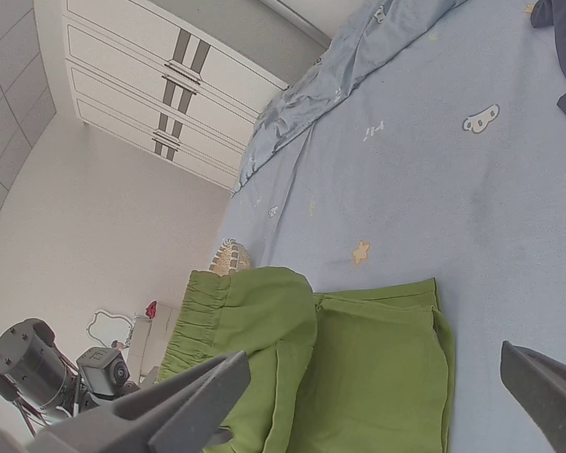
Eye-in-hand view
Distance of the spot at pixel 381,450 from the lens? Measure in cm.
20.7 cm.

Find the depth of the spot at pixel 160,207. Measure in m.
Close to 3.566 m.

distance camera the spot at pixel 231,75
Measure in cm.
About 146.2 cm from the camera.

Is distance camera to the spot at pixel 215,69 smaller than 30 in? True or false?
False

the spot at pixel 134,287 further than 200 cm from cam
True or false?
True

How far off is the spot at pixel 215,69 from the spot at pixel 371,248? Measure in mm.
Roughly 1510 mm.

